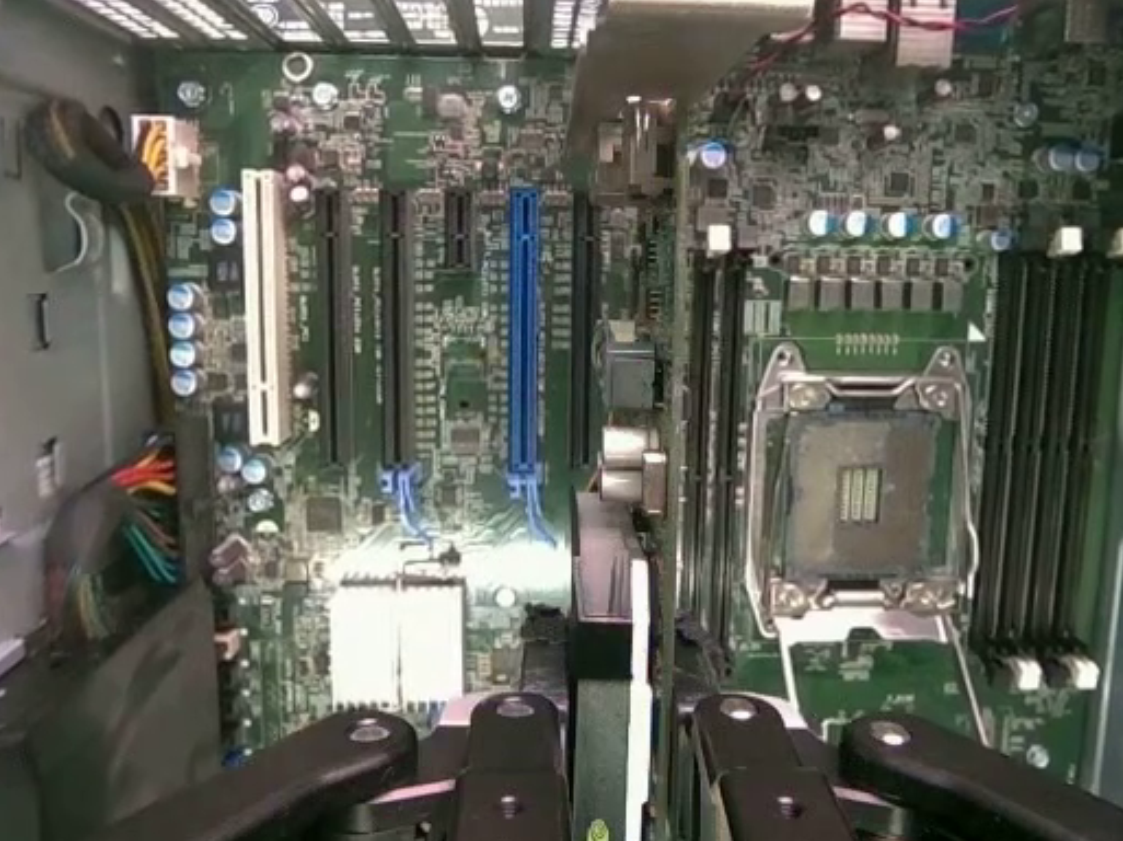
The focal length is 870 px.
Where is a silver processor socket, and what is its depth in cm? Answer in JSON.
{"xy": [857, 482], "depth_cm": 29.6}
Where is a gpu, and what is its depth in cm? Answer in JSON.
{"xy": [614, 712], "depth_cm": 12.2}
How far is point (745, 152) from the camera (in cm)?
28.1
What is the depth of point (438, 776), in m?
0.097
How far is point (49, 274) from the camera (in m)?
0.224
